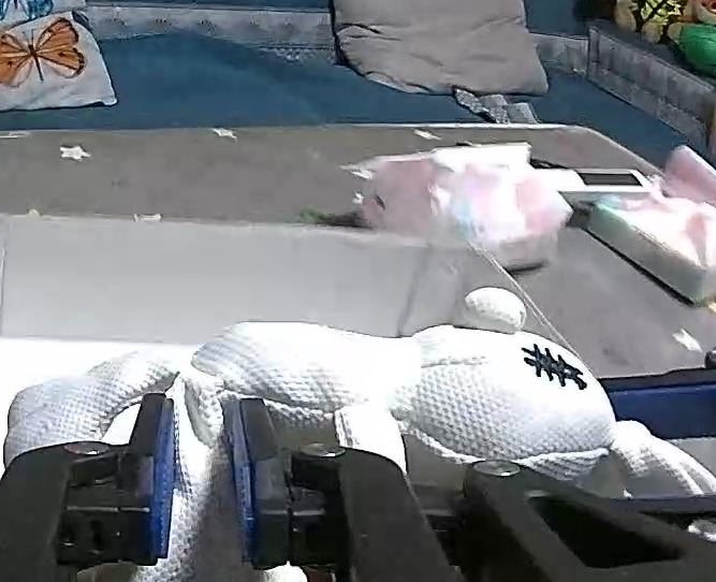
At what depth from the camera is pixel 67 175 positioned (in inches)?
21.01

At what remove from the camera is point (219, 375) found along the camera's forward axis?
0.156m

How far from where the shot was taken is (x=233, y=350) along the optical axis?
0.158m

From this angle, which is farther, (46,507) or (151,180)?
(151,180)

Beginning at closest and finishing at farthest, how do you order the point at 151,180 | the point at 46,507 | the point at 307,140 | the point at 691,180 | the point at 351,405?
the point at 46,507
the point at 351,405
the point at 151,180
the point at 691,180
the point at 307,140

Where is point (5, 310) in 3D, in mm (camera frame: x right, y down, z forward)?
(-168, 11, 357)

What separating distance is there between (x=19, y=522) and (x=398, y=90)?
1.947m

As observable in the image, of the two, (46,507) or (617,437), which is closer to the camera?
(46,507)

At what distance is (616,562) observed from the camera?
85mm

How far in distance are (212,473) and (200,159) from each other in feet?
1.599

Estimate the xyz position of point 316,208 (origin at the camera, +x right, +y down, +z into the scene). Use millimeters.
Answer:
(-30, -59, 573)

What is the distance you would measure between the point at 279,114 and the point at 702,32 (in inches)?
53.45

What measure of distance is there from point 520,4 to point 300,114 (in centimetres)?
93.6

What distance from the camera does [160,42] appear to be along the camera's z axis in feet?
6.046

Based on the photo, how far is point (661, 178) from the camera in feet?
2.176

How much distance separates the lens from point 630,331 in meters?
0.530

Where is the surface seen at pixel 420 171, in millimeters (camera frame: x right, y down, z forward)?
(40, -74, 500)

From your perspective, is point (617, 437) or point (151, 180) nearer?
point (617, 437)

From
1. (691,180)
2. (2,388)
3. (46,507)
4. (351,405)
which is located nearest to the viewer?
(46,507)

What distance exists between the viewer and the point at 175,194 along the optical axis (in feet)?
1.784

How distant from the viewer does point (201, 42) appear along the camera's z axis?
190.7 centimetres

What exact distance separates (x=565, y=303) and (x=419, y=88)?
5.100ft

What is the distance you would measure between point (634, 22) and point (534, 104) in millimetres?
632
